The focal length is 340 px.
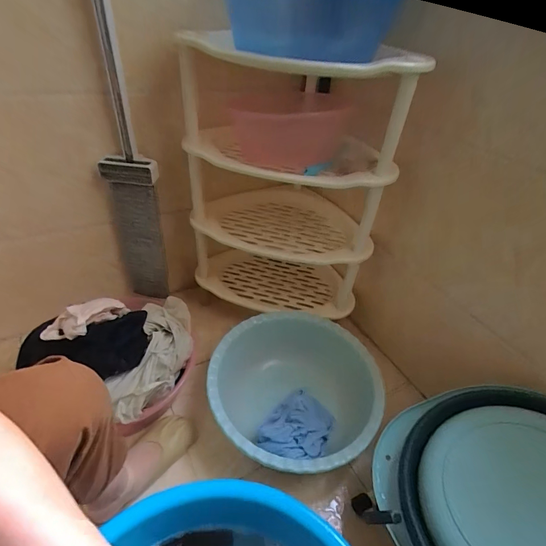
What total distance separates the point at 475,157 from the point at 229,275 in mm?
689

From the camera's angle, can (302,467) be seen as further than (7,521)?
Yes

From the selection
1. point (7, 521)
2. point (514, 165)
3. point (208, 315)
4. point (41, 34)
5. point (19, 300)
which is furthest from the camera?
point (208, 315)

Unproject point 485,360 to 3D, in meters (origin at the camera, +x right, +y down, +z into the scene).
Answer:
(0.439, 0.181, 0.701)

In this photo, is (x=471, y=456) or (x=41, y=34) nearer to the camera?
(x=471, y=456)

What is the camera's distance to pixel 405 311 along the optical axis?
2.846 feet

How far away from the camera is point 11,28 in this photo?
588mm

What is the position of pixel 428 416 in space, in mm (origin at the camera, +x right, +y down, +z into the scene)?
(276, 256, 603)

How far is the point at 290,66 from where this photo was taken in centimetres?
54.6

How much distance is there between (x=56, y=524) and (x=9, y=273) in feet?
2.421

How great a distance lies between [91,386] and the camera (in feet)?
1.128

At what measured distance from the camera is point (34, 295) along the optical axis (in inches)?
32.29

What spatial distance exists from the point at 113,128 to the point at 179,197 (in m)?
0.204

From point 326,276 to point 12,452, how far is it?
89.1 cm

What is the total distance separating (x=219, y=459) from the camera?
0.719 meters

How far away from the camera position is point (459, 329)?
2.479 ft

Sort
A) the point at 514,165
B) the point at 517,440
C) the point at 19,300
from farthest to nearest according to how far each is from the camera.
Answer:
the point at 19,300
the point at 514,165
the point at 517,440

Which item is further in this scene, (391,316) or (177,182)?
(391,316)

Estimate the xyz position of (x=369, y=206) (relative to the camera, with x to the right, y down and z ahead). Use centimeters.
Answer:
(20.8, -14.4, 73.5)

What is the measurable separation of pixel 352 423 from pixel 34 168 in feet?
2.897

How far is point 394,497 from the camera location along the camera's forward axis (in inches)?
22.14

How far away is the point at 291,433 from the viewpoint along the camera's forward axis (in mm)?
681

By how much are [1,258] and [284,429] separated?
0.728 meters
